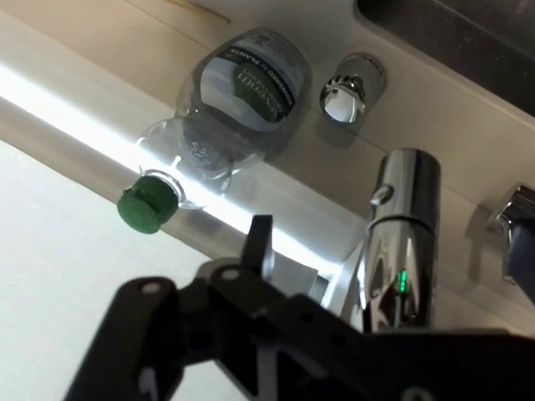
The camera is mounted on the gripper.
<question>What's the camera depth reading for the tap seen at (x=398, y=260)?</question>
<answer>15.7 centimetres</answer>
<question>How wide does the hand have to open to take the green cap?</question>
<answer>3.2 centimetres</answer>
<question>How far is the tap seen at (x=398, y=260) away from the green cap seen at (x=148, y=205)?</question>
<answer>15.7 centimetres</answer>
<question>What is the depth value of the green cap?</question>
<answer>25.2 centimetres</answer>
